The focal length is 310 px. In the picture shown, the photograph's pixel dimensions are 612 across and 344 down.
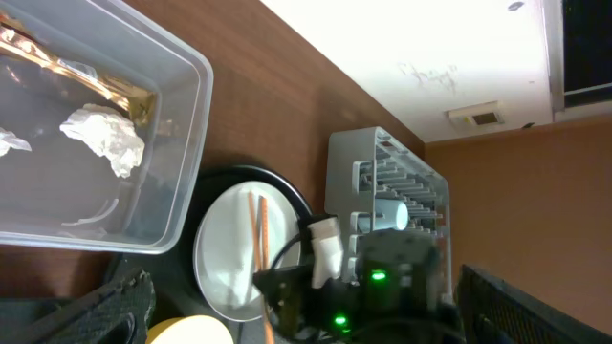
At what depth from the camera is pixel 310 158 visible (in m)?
0.588

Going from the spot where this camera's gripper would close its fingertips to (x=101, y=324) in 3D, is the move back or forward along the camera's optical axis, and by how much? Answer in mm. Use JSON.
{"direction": "back", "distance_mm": 23}

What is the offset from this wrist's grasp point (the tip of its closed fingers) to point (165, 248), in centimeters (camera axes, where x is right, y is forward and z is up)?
(-11.2, 15.4, -2.8)

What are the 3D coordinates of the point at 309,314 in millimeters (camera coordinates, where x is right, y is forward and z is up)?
(3, 327, -150)

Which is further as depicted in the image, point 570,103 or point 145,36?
point 570,103

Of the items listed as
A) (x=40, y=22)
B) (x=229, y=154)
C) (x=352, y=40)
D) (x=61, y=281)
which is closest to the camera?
(x=40, y=22)

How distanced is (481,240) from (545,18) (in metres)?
0.638

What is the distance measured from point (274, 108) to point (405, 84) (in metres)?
0.384

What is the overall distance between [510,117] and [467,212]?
0.313 metres

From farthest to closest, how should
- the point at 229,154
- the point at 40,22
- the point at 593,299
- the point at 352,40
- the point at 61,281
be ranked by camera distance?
the point at 593,299 → the point at 352,40 → the point at 229,154 → the point at 61,281 → the point at 40,22

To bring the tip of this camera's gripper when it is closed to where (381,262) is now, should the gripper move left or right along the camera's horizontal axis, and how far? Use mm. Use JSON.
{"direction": "right", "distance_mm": 65}

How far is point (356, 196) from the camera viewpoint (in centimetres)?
57.0

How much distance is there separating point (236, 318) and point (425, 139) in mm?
898

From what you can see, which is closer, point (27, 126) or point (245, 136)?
point (27, 126)

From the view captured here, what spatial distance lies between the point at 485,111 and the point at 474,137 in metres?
0.204

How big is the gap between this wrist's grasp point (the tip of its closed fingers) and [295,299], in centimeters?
25.7

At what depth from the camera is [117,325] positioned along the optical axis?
79mm

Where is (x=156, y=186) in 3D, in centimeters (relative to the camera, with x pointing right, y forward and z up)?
(-14.8, 30.5, -1.4)

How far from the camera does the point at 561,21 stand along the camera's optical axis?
1.850 feet

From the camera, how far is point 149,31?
0.854 ft

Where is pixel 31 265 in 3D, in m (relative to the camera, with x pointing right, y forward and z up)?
(-0.237, 0.264, -0.080)

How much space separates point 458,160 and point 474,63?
459 mm

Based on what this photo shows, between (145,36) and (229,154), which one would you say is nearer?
(145,36)

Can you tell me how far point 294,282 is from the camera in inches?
13.47

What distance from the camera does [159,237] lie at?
25.8 cm

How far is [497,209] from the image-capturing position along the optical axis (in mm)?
933

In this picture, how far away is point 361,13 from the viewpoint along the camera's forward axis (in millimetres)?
537
